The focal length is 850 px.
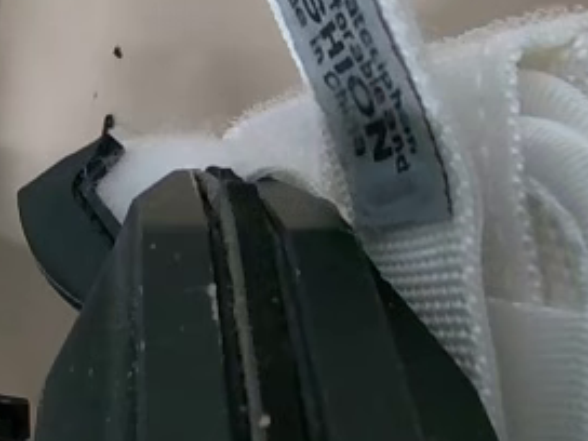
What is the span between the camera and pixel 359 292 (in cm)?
7.0

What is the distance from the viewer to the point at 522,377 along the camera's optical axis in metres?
0.09

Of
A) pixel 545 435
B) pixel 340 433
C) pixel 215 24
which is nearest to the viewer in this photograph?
pixel 340 433

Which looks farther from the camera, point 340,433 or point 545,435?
point 545,435

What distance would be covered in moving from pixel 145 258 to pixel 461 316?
2.8cm

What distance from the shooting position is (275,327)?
0.07m

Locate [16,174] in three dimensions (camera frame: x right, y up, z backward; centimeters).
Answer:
(-7.8, 1.2, -22.9)

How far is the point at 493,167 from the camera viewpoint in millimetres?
84

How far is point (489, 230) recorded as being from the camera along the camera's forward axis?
0.09 metres

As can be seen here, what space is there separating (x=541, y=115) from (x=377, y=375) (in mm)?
34

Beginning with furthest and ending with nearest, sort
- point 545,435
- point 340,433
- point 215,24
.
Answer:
point 215,24 > point 545,435 > point 340,433

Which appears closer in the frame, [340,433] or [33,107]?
[340,433]

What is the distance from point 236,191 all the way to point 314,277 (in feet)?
0.06

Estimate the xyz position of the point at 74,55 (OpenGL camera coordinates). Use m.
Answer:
(-0.057, 0.043, -0.211)

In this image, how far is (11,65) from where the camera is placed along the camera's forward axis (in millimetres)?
227

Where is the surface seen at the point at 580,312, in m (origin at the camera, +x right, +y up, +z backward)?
(0.025, -0.008, -0.082)

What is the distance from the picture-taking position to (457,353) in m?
0.08

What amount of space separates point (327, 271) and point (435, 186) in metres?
0.01

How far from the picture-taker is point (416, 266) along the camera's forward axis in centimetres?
8.0

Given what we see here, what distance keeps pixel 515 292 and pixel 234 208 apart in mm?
28

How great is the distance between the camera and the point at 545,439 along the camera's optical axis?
3.31 inches
